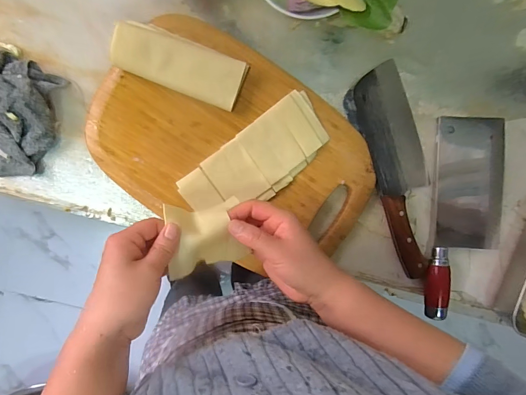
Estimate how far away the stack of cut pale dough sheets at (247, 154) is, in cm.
44.9
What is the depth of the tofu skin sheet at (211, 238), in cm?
35.0
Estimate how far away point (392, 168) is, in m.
0.459
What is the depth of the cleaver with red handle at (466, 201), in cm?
48.6
